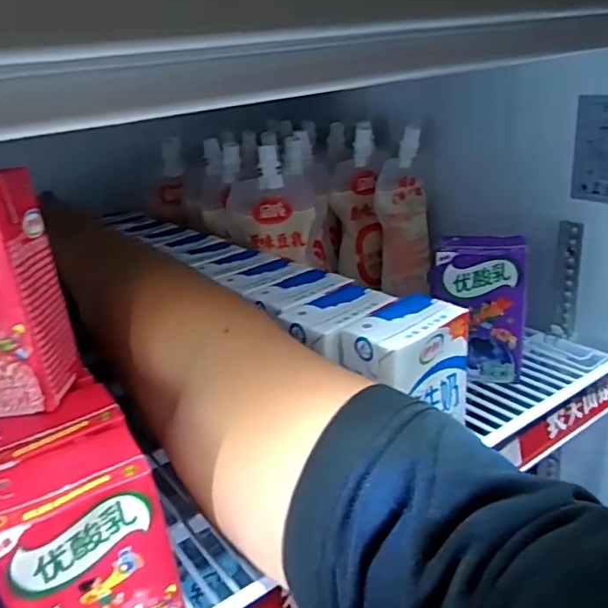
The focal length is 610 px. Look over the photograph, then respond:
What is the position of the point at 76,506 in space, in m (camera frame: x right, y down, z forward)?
(-0.087, 0.077, 0.233)

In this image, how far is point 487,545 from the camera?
0.21m

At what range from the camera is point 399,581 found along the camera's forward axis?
21.7 cm

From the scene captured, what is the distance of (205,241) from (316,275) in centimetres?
14.6

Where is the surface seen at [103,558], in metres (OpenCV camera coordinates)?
(-0.081, 0.103, 0.246)

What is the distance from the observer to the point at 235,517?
27.0 centimetres

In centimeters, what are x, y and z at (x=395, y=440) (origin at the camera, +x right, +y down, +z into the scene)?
(3.8, 5.7, 25.0)

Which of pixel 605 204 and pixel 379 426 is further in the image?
pixel 605 204

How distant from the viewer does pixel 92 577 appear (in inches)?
9.74

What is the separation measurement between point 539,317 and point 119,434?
399mm

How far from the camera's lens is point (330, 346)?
344 mm

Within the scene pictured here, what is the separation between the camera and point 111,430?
0.27 meters

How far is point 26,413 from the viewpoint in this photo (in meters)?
0.29

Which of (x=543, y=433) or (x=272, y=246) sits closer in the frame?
(x=543, y=433)

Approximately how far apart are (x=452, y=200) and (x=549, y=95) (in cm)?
15.2

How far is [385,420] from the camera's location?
0.26m

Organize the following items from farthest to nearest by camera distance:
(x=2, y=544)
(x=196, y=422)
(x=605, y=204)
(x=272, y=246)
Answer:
(x=272, y=246) > (x=605, y=204) > (x=196, y=422) > (x=2, y=544)

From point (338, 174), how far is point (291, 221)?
8.0 cm

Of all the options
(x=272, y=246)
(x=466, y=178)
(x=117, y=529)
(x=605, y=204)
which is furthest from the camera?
(x=466, y=178)

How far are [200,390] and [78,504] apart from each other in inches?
2.93

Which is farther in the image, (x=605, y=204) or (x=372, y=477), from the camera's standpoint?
(x=605, y=204)

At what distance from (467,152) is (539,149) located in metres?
0.09

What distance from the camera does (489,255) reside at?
434mm
